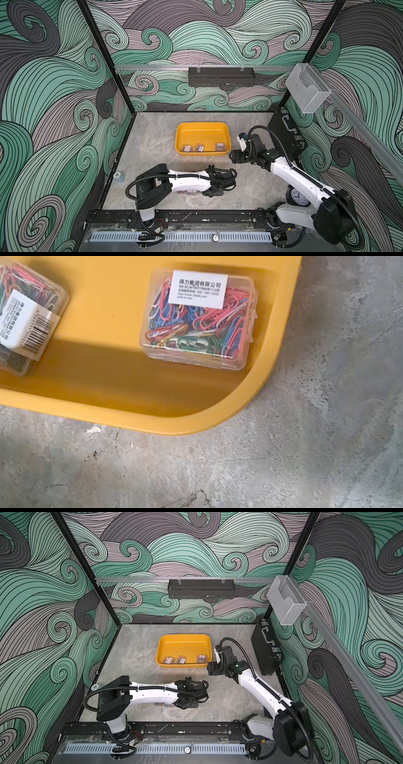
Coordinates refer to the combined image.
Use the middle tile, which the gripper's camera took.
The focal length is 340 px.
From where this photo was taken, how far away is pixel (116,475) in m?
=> roughly 0.238 m
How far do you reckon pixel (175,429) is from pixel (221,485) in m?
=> roughly 0.077 m
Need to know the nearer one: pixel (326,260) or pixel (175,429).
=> pixel (175,429)
